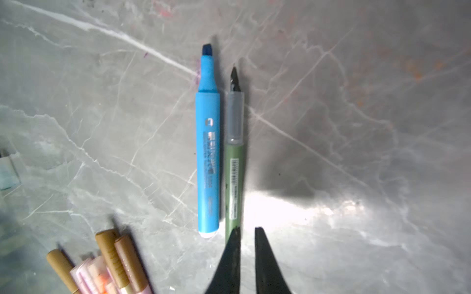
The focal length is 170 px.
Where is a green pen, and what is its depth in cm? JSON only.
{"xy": [234, 148], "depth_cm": 11.0}
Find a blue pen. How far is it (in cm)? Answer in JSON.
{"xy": [208, 100], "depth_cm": 10.2}
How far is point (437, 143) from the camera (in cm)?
8.4
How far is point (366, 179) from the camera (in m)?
0.097
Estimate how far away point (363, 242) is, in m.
0.105
